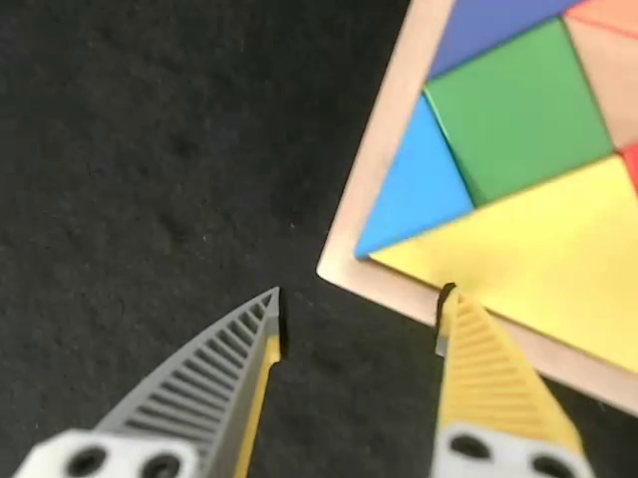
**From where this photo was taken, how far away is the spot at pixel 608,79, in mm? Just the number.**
114

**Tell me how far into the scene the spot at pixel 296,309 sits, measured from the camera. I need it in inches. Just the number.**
5.9

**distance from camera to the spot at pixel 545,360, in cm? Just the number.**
13.0

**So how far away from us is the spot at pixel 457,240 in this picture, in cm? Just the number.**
13.0

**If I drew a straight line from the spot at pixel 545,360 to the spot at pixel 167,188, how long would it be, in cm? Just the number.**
12.9

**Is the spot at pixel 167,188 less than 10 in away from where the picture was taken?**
yes

